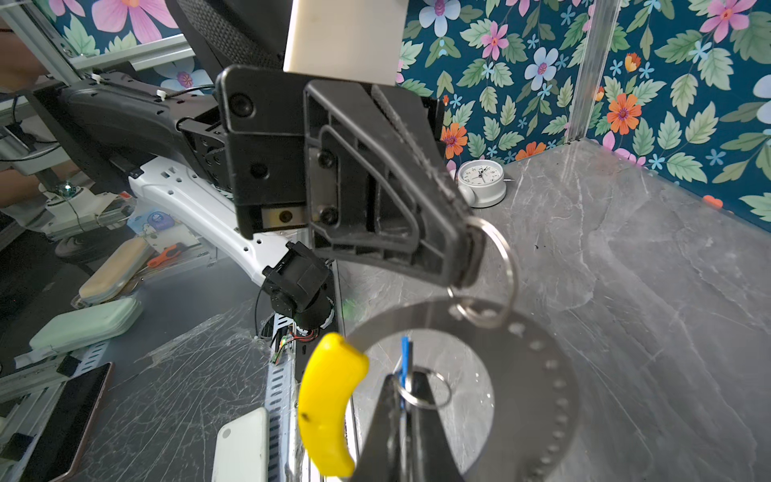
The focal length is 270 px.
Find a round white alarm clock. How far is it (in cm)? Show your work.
Location: (480, 174)
Edge pixels: (476, 160), (486, 207)
Size in pixels = √((486 − 476)² + (207 − 160)²) = 48 px
Real size ≈ 11.6 cm
Distance from the camera = focal length × real size / size in pixels = 270 × 11.6 / 48 = 65.2 cm
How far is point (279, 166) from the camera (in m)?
0.109
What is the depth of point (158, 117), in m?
0.215
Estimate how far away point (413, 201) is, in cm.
6.6
